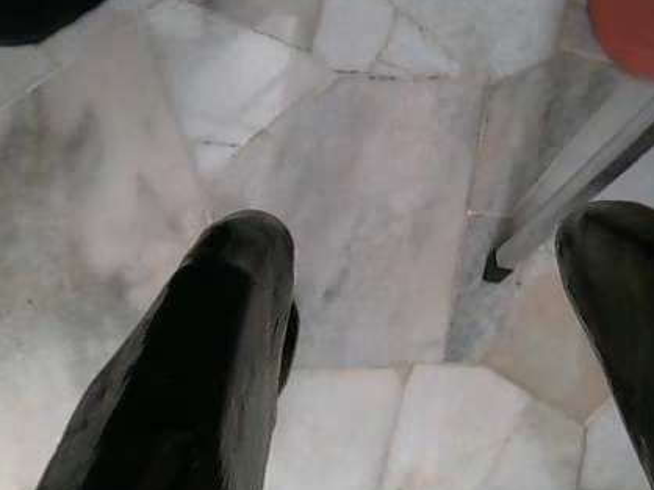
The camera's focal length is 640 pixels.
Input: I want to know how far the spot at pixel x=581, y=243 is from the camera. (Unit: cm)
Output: The spot at pixel x=581, y=243 sits about 9.6 cm away.
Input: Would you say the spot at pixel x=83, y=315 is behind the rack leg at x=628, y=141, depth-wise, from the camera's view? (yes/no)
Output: yes
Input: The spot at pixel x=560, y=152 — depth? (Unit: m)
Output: Depth: 0.714 m.
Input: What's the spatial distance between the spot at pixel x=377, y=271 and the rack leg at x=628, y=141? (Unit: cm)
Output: Roughly 28.6 cm.
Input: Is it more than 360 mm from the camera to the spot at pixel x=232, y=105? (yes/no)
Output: yes
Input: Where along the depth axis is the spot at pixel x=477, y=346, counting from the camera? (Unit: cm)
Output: Roughly 71.4 cm.
